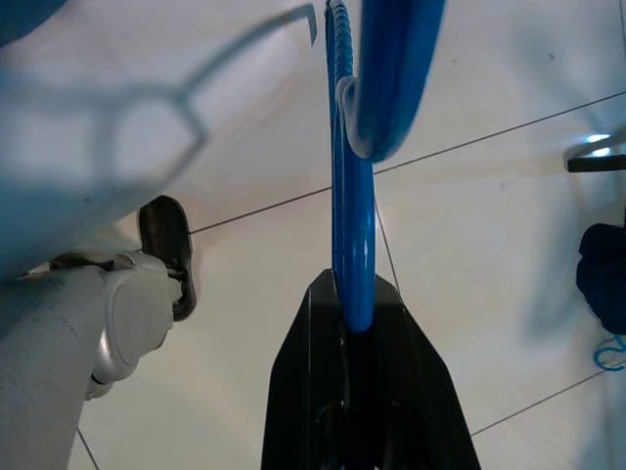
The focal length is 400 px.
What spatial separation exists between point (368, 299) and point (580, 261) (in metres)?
0.85

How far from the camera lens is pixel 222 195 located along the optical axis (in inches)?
23.75

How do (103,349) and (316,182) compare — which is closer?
(103,349)

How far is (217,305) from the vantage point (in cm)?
63.0

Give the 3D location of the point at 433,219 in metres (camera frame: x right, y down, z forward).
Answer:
(0.206, -0.018, 0.678)

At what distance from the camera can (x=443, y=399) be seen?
0.213ft

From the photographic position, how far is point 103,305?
0.26 metres

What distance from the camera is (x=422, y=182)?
66.3 centimetres

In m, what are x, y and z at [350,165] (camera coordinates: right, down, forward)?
(0.007, -0.012, 0.071)

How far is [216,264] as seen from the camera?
621 millimetres

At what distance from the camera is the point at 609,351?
811 mm

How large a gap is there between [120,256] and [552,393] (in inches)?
34.50

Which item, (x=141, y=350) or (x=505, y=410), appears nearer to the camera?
(x=141, y=350)

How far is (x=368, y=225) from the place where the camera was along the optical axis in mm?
72

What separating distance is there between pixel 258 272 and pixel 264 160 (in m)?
0.18

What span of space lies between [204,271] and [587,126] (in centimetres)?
73.2

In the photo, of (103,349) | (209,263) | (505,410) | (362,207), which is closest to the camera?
(362,207)

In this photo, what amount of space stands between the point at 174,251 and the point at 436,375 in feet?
1.90

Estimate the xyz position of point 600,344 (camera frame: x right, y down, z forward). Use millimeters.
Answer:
(596, 236, 821)

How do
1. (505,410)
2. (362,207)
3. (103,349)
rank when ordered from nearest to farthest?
(362,207) → (103,349) → (505,410)

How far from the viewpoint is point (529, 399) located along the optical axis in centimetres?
80.7

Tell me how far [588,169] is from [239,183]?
23.36 inches
